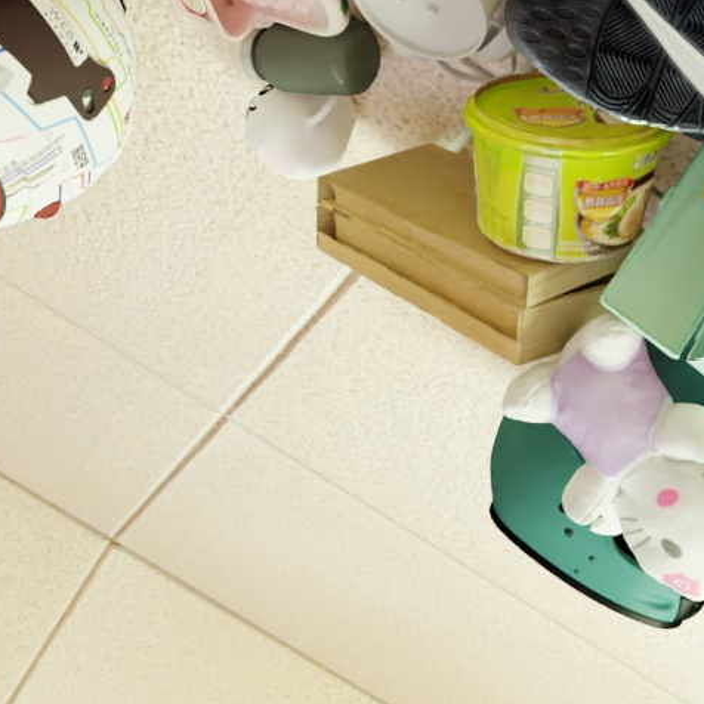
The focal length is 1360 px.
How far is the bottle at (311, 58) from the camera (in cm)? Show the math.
Opposite edges: (242, 57), (380, 57)
Physical size ~ 11.0 cm
Size in the image = 380 - 242 = 138 px
Distance = focal length * physical size / size in the image = 1360 * 11.0 / 138 = 108.4 cm
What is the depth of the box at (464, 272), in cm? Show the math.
Opposite edges: (331, 173), (586, 322)
Physical size ~ 22.8 cm
Size in the image = sqrt((586 - 331)**2 + (322 - 173)**2) = 295 px
Distance = focal length * physical size / size in the image = 1360 * 22.8 / 295 = 105.1 cm
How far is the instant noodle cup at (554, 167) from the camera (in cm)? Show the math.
Opposite edges: (470, 136), (672, 136)
Physical size ~ 14.2 cm
Size in the image = 672 - 470 = 202 px
Distance = focal length * physical size / size in the image = 1360 * 14.2 / 202 = 95.6 cm
